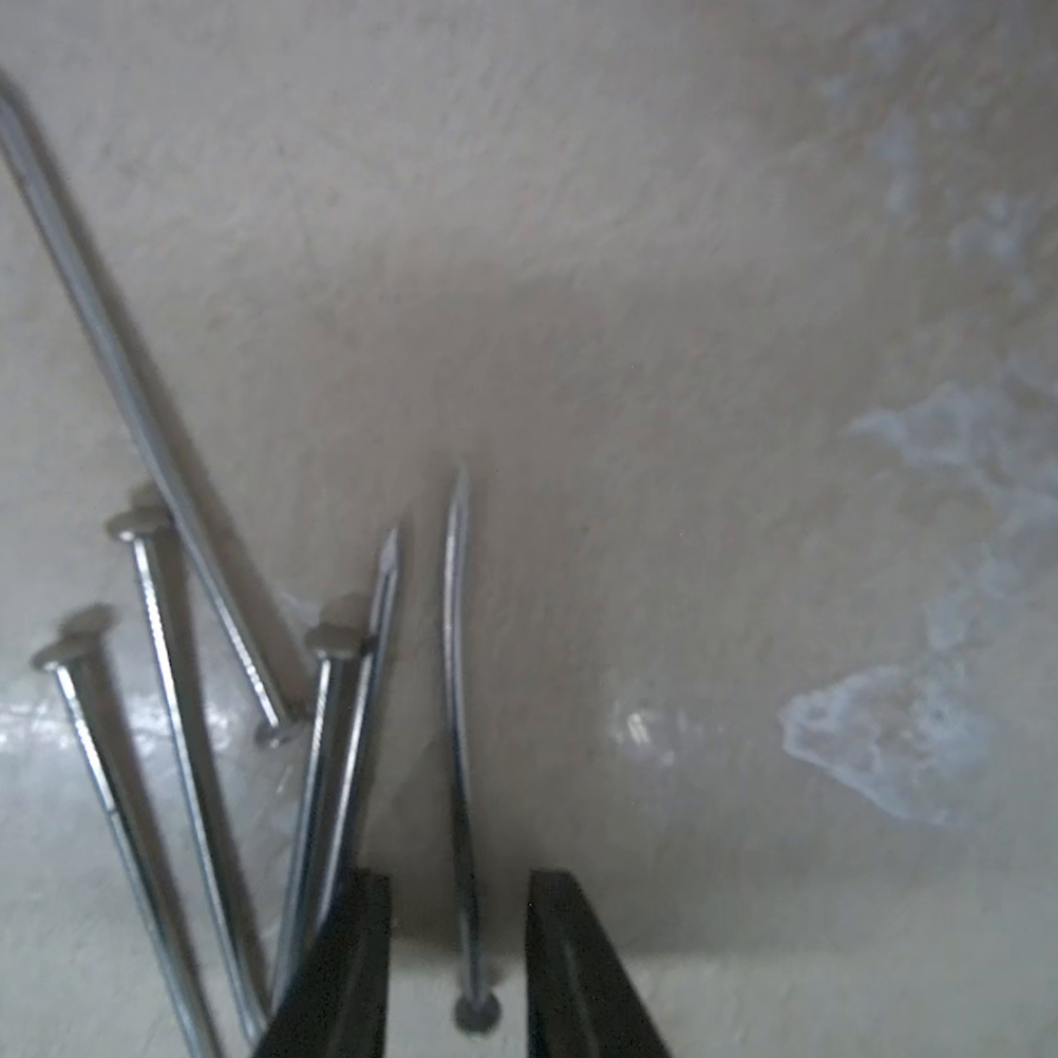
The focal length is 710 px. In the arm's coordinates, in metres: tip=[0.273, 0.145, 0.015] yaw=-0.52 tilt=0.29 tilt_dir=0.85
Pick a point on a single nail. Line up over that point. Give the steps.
Single nail: pixel (460, 764)
Going straight down, the gripper lands at: (460, 896)
Offset right in the picture ≈ -0.001 m
Offset up in the picture ≈ 0.019 m
Picture right, in the arm's axes = (cos(yaw), sin(yaw)) = (cos(-0.52), sin(-0.52)) = (0.868, -0.497)
Picture up, in the arm's axes = (-sin(yaw), cos(yaw)) = (0.497, 0.868)
Move = offset right × picture right + offset up × picture up = -0.001 × (0.868, -0.497) + 0.019 × (0.497, 0.868) = (0.009, 0.017) m
Target = tip + move = (0.273, 0.145) + (0.009, 0.017) = (0.282, 0.162) m
Distance to move = √(0.009² + 0.017²) = 0.019 m
Lined up before the move (within 0.02 m)? 0.019 < 0.02, so yes
